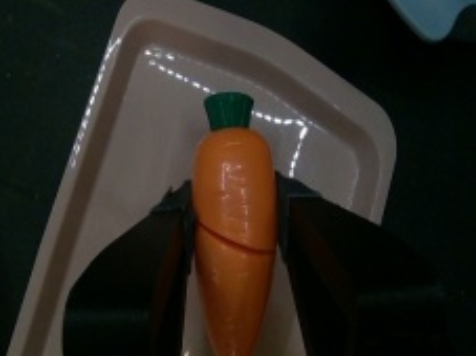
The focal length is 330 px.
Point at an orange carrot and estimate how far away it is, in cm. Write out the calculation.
Position in the image: (233, 275)
Edges: (196, 233), (276, 229)
Size in pixels = √((276 - 196)² + (233 - 229)²) = 80 px
Real size ≈ 3.0 cm
Distance = focal length · real size / size in pixels = 330 · 3.0 / 80 = 12.4 cm
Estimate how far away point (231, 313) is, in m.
0.118
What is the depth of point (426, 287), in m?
0.072
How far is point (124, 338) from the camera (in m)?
0.070
